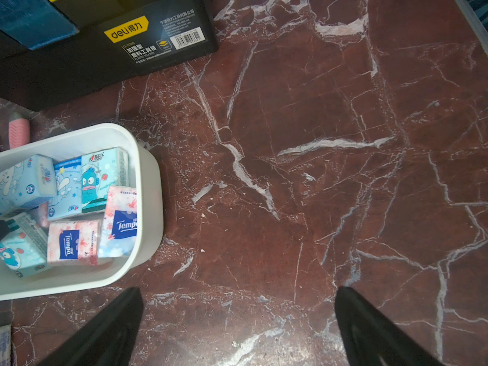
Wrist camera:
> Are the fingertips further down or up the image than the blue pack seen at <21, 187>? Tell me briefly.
In the image, the fingertips appear further down.
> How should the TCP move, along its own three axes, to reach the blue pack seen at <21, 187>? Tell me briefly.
You'd move 26.7cm to the left, 3.2cm down and 15.7cm forward.
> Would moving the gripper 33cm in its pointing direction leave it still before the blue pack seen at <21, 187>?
nope
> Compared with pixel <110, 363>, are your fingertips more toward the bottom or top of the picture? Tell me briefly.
The fingertips are closer to the top edge than pixel <110, 363>.
